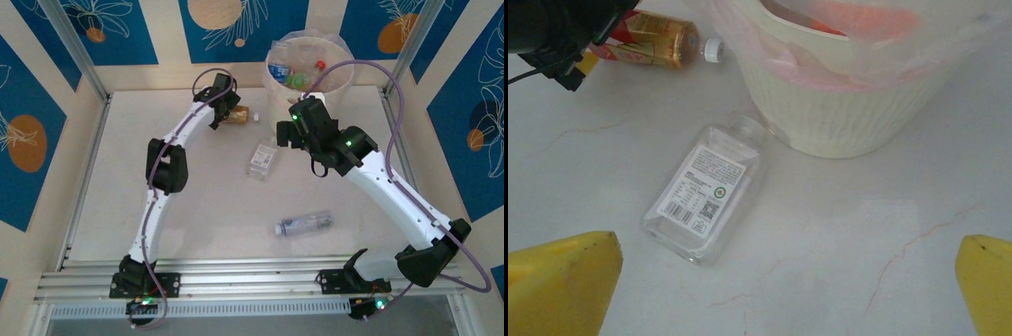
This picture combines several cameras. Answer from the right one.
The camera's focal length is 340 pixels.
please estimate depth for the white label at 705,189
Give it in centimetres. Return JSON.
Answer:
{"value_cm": 35.8}
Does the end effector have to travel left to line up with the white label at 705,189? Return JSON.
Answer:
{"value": true}
